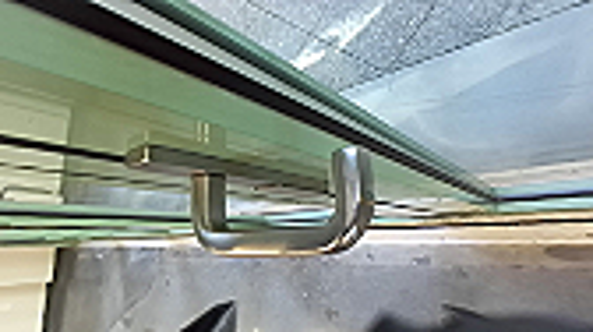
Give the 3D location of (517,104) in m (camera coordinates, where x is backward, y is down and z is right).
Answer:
(-1.001, -0.195, 0.698)

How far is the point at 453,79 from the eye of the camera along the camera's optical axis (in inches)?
44.89

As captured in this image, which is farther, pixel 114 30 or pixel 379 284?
pixel 379 284

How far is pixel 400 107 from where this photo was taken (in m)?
1.259

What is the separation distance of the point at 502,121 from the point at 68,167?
1.150 metres

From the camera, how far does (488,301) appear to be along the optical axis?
974mm

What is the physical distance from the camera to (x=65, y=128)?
7.68 inches

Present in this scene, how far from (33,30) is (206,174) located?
15.1 cm

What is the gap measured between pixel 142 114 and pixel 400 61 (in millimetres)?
1280

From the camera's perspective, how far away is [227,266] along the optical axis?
5.990 feet

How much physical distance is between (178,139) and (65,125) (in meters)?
0.064

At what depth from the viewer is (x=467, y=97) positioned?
109.9 centimetres

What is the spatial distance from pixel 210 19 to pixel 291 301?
1.504 metres

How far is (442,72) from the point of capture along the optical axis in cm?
116.8

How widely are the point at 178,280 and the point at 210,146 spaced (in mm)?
2169

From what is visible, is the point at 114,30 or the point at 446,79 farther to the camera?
the point at 446,79

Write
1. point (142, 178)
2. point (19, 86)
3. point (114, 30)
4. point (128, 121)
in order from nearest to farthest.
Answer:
point (114, 30), point (19, 86), point (128, 121), point (142, 178)

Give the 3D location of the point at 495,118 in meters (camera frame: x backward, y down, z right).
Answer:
(-1.033, -0.155, 0.651)

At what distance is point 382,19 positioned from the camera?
1.367 metres

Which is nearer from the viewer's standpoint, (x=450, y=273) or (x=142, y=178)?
(x=142, y=178)

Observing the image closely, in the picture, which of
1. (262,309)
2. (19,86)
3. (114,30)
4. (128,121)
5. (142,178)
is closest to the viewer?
(114,30)

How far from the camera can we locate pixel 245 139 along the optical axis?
0.233 metres

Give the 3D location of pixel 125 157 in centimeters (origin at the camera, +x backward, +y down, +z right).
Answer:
(-23.2, -0.7, -12.4)
